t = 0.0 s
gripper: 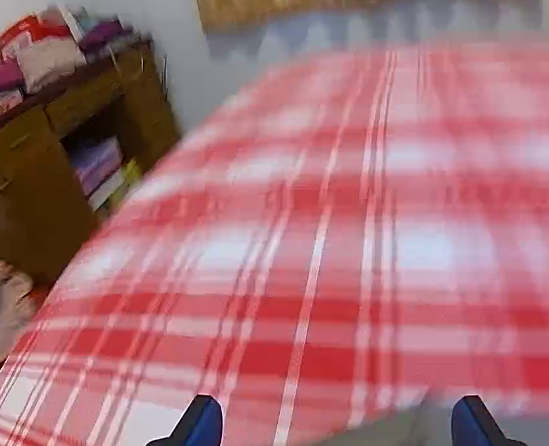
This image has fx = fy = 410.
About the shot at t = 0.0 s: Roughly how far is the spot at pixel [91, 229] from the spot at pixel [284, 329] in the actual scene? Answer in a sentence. The straight-line distance between the spot at pixel [91, 229] and the spot at pixel [284, 329] is 147.6 cm.
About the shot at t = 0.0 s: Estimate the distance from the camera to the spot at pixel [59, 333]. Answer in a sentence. The spot at pixel [59, 333] has a depth from the camera of 31.5 cm.
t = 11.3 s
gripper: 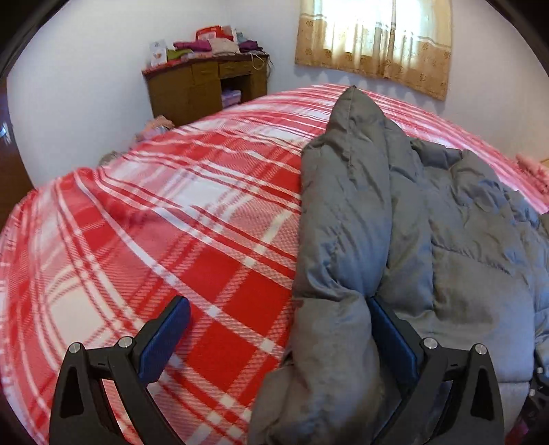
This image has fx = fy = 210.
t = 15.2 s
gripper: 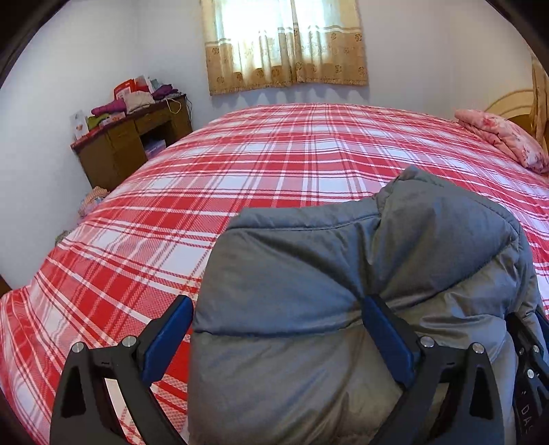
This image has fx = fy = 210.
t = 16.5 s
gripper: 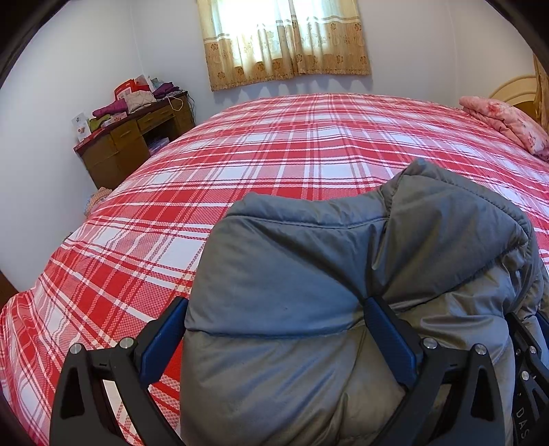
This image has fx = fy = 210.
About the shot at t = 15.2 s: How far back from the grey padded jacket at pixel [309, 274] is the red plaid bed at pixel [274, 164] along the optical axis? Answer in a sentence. The camera's distance to the red plaid bed at pixel [274, 164] is greater than its distance to the grey padded jacket at pixel [309, 274] by 27.1 cm.
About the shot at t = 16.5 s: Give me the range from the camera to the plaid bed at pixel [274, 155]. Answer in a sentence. The plaid bed at pixel [274, 155] lies at roughly 34.1 cm from the camera.
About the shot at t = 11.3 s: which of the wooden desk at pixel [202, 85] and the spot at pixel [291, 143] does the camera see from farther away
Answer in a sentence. Of the wooden desk at pixel [202, 85] and the spot at pixel [291, 143], the one sitting further away is the wooden desk at pixel [202, 85].
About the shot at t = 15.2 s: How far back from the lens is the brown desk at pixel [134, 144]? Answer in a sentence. The picture puts the brown desk at pixel [134, 144] at a depth of 126.9 cm.
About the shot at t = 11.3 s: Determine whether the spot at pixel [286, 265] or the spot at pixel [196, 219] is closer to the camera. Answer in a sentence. Between the spot at pixel [286, 265] and the spot at pixel [196, 219], the one closer to the camera is the spot at pixel [286, 265].
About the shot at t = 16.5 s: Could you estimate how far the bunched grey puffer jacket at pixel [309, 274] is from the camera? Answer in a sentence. The bunched grey puffer jacket at pixel [309, 274] sits 8.9 cm from the camera.
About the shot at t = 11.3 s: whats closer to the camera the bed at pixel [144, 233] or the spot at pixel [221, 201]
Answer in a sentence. Comparing the bed at pixel [144, 233] and the spot at pixel [221, 201], the smaller distance from the camera belongs to the bed at pixel [144, 233].
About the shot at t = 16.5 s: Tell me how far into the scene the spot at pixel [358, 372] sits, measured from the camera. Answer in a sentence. The camera depth at the spot at pixel [358, 372] is 7.5 cm.
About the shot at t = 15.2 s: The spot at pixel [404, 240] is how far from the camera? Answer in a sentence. The distance between the camera and the spot at pixel [404, 240] comes out to 8.6 cm.
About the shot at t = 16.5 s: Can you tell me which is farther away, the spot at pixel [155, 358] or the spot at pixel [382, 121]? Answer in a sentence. Checking the spot at pixel [155, 358] against the spot at pixel [382, 121], the farther from the camera turns out to be the spot at pixel [382, 121].
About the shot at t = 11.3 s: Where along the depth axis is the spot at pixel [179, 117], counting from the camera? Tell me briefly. The depth of the spot at pixel [179, 117] is 133.5 cm.
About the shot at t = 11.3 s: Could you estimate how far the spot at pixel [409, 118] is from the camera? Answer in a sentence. The spot at pixel [409, 118] has a depth from the camera of 46.9 cm.
